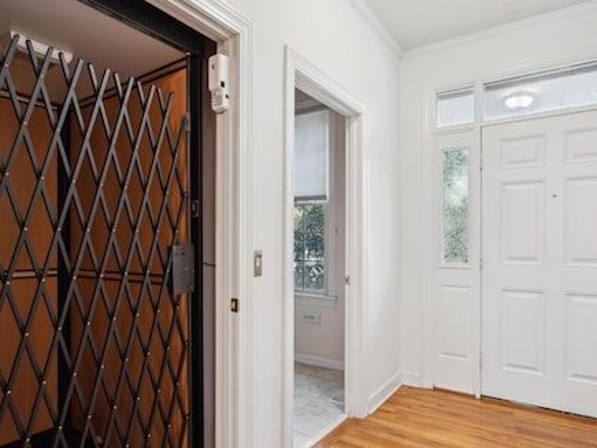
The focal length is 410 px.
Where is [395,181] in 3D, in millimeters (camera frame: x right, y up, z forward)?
(758, 330, 3320)

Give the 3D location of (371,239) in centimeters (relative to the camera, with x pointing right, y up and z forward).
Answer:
(50, -11, 289)

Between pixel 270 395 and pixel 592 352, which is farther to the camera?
pixel 592 352

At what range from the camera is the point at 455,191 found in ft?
10.7

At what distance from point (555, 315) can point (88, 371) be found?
2959 mm

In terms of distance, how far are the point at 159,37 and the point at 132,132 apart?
15.5 inches

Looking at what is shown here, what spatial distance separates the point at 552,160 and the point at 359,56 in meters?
1.50

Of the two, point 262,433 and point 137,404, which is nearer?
point 137,404

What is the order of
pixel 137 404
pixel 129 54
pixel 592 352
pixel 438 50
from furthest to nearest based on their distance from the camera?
pixel 438 50 → pixel 592 352 → pixel 129 54 → pixel 137 404

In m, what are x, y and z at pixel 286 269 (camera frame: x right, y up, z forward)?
(-0.06, -0.22, 1.95)

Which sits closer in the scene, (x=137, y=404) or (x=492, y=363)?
(x=137, y=404)

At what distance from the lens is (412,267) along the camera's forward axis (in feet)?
11.0

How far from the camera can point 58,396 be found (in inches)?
86.9

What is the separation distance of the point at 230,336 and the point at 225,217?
1.59ft

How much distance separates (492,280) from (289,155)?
197 centimetres

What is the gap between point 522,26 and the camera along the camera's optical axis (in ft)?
10.0

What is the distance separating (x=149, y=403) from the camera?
1.77m

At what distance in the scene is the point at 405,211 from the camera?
3.39 metres

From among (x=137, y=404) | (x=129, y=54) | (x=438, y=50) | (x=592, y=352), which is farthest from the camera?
(x=438, y=50)

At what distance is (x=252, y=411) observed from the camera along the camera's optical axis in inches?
67.7

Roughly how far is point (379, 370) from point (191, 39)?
244cm

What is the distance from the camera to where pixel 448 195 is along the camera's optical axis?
3.27 m

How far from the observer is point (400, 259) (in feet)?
11.1
